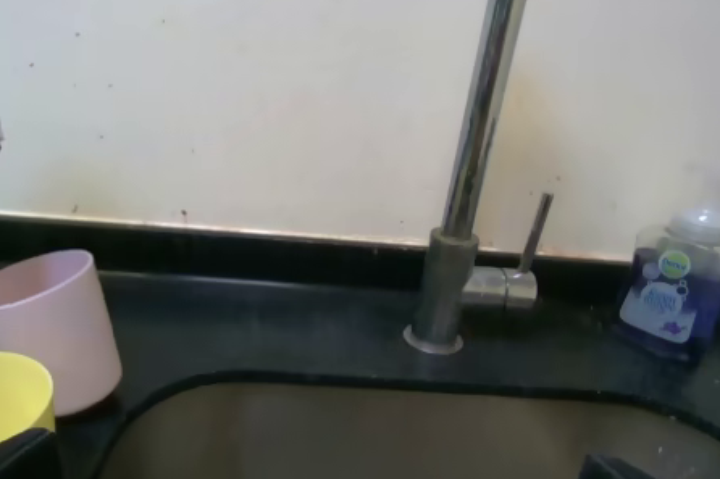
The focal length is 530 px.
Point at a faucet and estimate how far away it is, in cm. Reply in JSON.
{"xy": [457, 284], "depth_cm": 39.7}
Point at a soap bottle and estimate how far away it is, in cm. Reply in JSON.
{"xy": [686, 263], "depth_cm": 42.1}
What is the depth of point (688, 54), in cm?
44.2
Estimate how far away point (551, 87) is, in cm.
45.1
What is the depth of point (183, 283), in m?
0.499
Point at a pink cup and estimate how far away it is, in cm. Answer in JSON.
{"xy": [37, 318], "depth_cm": 28.4}
